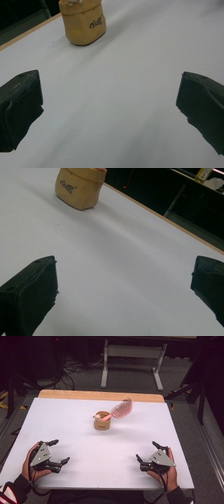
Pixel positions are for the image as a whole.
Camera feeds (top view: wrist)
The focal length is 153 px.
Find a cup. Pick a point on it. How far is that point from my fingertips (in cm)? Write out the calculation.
Where the fingertips would meet: pixel (112, 86), depth ≈ 11.2 cm
Cup: pixel (83, 21), depth ≈ 26.3 cm
Ahead = object depth - fingertip depth = 26.3 - 11.2 = 15.1 cm
Right of the fingertips ≈ -3.6 cm
Down from the fingertips ≈ -11.1 cm
Distance = √(ahead² + right² + down²) = √(15.1² + (-3.6)² + (-11.1)²) = 19.1 cm
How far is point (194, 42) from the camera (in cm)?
23.1
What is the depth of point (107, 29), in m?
0.33
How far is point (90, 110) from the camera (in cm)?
17.8
